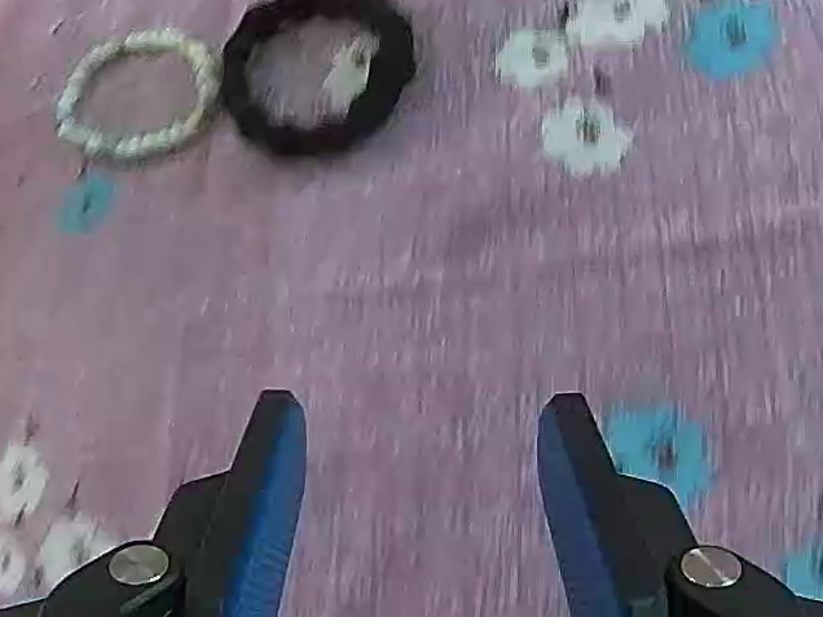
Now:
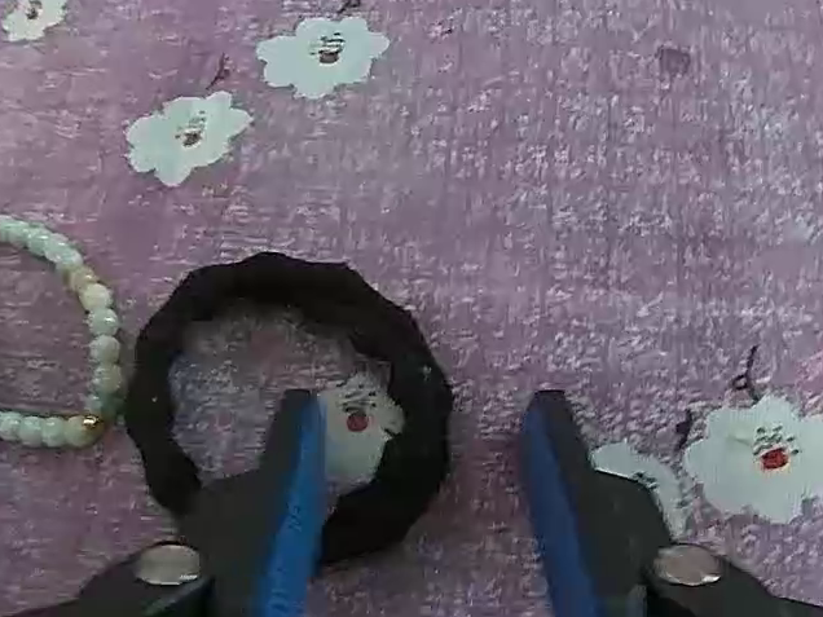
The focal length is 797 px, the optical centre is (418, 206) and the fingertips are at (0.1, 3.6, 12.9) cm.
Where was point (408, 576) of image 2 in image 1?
[403, 132]
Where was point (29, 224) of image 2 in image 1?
[149, 32]
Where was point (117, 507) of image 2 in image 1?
[221, 162]
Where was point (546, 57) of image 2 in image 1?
out of view
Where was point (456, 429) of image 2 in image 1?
[417, 49]
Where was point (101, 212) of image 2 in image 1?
[194, 11]
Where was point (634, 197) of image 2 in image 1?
out of view
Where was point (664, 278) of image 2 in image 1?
out of view
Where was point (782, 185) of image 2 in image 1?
out of view
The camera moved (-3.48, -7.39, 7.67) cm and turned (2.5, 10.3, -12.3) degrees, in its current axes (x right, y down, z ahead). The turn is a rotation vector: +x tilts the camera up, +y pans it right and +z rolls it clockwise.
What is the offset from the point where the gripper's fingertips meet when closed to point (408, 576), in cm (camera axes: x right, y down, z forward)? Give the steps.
In image 1: (403, 132)
Lens distortion: significant, but it mostly cancels in the depth
Corrected for the turn = (403, 132) rotated by (-2.5, -10.3, 12.3) degrees = (272, 149)
Disparity in y = 149 - 576 = -427 px
Pixels from centre = 149 - 206 = -57 px
Depth = (focal length · move down - pixels from centre · move ahead) / disparity = (797 · (-7.39) - (-57) · 7.67) / (-427) = (-5889.83 - (-437.19)) / (-427) = -5452.64 / (-427) = 12.8 cm
Right of the camera ≈ -0.2 cm
Down from the camera ≈ 6.4 cm
Offset = (right, down, depth) - fingertips = (-0.2, 6.4, 12.8) - (0.1, 3.6, 12.9) = (-0.3, 2.8, -0.1) cm
Between the fingers? no
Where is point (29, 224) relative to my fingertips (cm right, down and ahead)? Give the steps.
In image 1: (149, 32)
Lens distortion: too large to triangulate
Depth by eye ≈ 15.8 cm
Right of the camera ≈ -8.4 cm
Down from the camera ≈ 0.4 cm
Offset = (right, down, depth) - fingertips = (-8.4, 0.4, 15.8) - (0.1, 3.6, 12.9) = (-8.5, -3.2, 2.9) cm
Between the fingers? no
